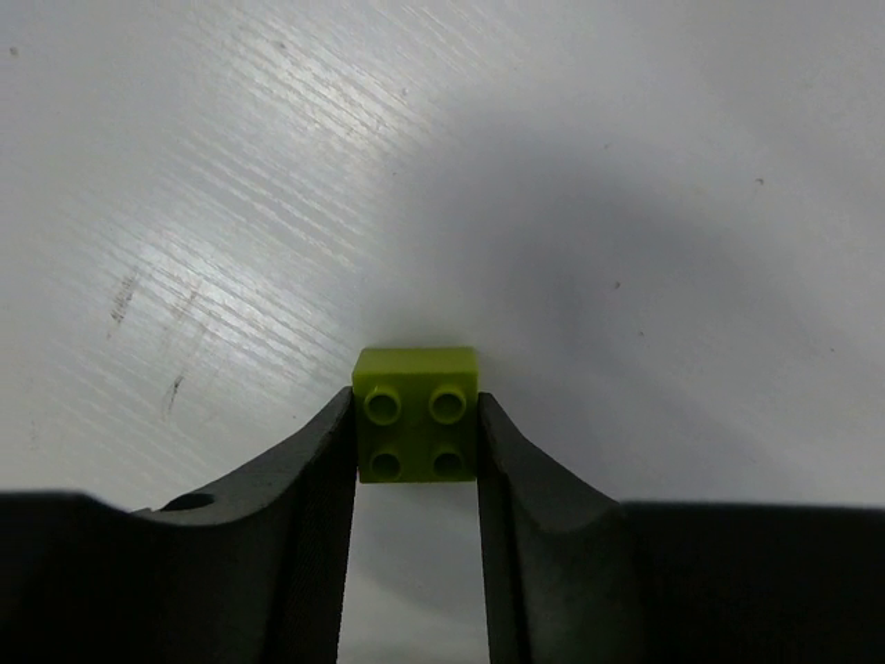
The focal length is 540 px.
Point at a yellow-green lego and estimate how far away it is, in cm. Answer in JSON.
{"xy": [416, 394], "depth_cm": 13.4}
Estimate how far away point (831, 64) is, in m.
0.130
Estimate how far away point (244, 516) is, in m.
0.065
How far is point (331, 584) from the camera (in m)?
0.102
